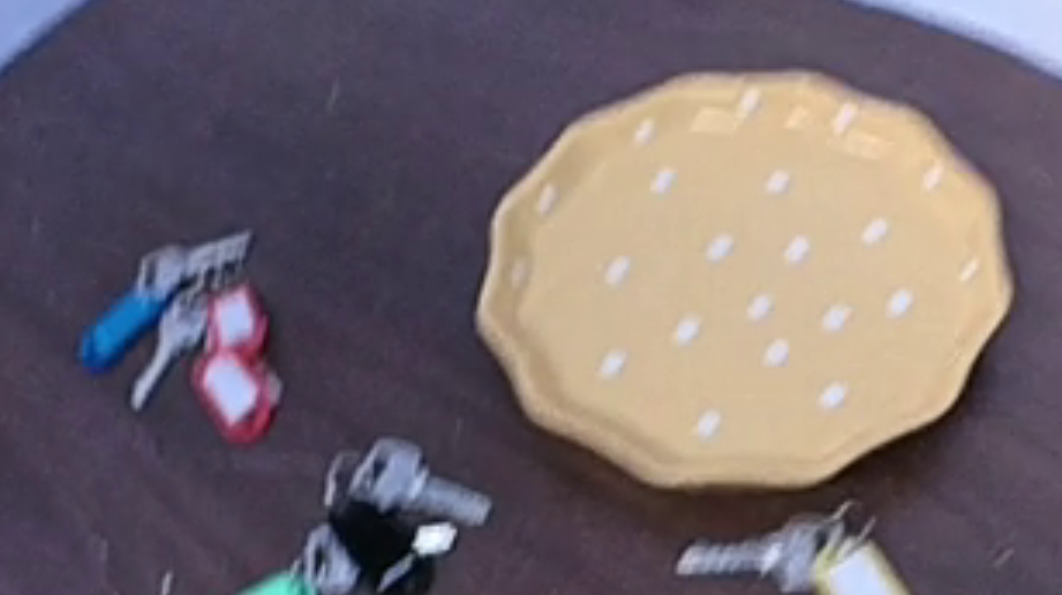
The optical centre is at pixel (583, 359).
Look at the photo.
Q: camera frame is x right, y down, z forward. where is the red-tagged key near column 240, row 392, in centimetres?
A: (-13.5, 1.4, 45.1)
